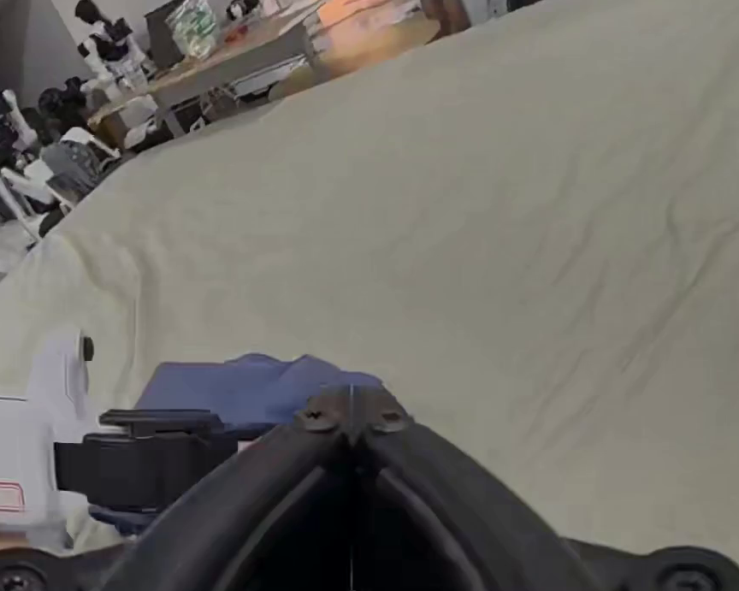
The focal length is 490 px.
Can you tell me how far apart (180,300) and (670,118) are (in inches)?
23.23

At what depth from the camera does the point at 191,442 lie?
0.220 m

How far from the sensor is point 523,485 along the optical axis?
25.8 centimetres

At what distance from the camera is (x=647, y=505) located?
0.215m

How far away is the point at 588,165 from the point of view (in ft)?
1.395

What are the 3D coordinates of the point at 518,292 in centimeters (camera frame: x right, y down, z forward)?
(11.3, 0.0, 36.3)

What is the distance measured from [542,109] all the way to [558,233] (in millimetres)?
239

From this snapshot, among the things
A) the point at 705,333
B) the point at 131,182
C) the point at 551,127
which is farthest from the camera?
the point at 131,182

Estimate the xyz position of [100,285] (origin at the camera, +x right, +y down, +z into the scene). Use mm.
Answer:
(-436, 1, 720)

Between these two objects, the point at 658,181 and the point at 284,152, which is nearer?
the point at 658,181

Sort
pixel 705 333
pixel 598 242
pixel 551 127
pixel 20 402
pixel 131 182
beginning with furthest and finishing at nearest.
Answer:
pixel 131 182, pixel 551 127, pixel 598 242, pixel 705 333, pixel 20 402

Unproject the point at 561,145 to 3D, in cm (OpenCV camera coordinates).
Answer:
(20.4, -14.9, 46.9)

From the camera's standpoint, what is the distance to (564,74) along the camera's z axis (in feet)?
1.908

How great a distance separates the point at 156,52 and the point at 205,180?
3.316 ft

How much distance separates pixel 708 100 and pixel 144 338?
67.9cm

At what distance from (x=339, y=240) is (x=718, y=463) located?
41.7cm

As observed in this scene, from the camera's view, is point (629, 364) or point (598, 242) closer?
point (629, 364)

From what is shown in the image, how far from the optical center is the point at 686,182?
1.131 ft

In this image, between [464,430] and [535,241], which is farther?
[535,241]

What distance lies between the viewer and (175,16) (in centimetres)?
117.4

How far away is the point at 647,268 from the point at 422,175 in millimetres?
302

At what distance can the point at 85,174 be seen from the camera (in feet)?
6.807

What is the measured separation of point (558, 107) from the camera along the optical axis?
530 millimetres
